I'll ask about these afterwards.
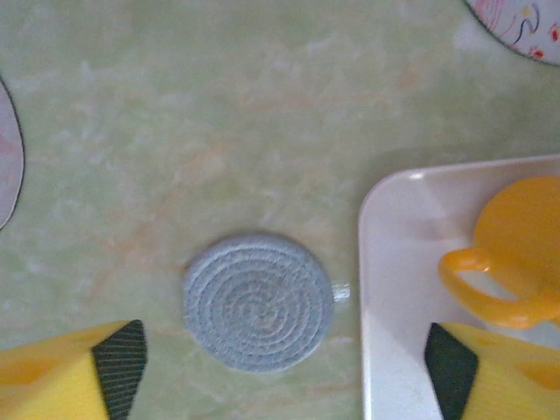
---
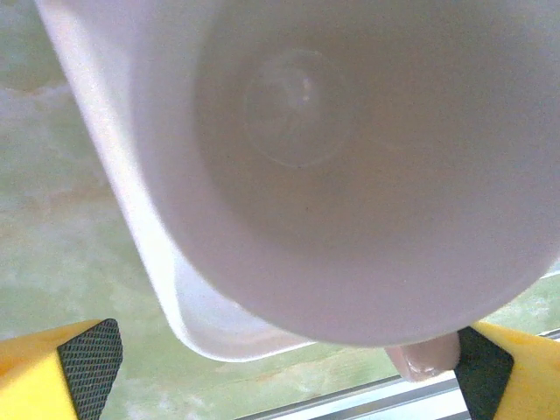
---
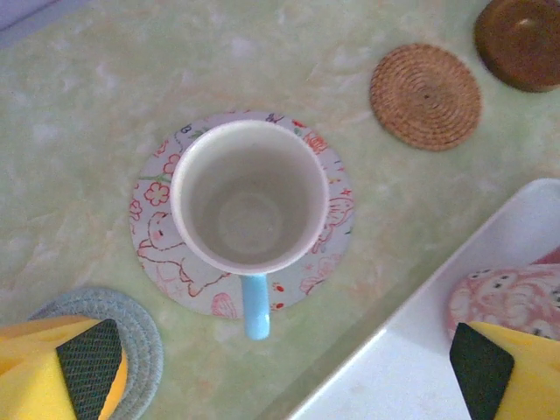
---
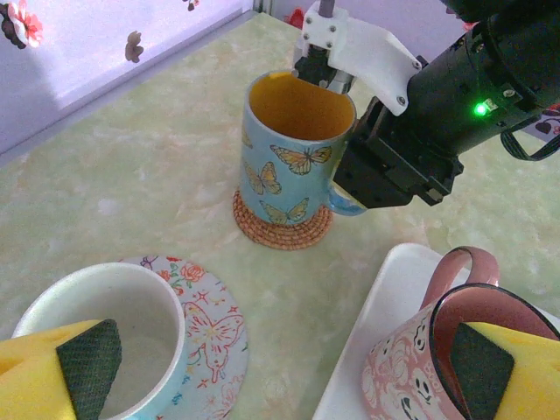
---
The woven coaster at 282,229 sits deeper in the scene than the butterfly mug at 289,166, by 94 millimeters.
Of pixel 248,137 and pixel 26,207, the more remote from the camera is pixel 26,207.
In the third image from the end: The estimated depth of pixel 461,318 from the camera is 65 millimeters.
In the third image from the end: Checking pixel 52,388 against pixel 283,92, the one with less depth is pixel 52,388.
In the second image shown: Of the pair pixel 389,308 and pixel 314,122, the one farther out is pixel 314,122.
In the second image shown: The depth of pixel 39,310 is 167 millimeters.
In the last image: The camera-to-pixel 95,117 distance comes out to 409 millimeters.
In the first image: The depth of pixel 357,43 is 204 millimeters.
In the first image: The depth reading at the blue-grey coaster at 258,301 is 244 millimeters.
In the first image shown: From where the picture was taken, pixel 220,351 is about 253 millimeters away.
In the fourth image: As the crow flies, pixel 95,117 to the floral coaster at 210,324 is 289 millimeters.
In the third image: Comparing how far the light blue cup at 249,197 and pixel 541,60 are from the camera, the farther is pixel 541,60.
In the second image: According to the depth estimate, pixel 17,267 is 159 millimeters from the camera.
